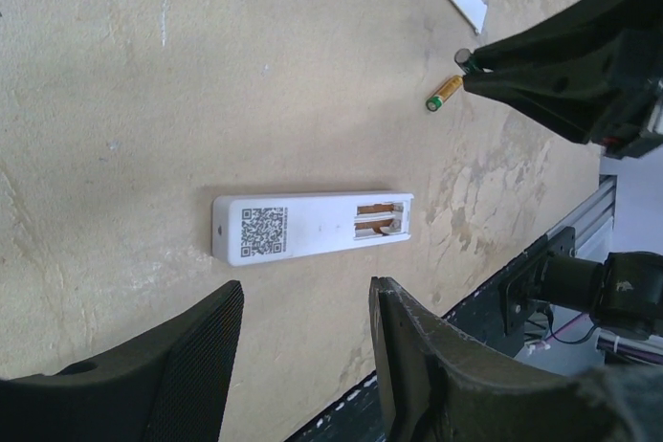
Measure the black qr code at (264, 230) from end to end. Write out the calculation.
Physical span ≈ 2.5 cm
Endpoints: (264, 208), (264, 254)
Span in pixels = 254 − 208 = 46 px
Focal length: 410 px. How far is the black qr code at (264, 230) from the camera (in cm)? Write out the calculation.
Depth = focal length × physical span ÷ span in pixels = 410 × 2.5 ÷ 46 = 22.3 cm
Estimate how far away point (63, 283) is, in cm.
17.9
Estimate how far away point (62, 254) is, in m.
0.177
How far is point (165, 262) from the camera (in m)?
0.208
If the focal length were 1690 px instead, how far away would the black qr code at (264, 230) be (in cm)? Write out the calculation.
Depth = focal length × physical span ÷ span in pixels = 1690 × 2.5 ÷ 46 = 91.8 cm
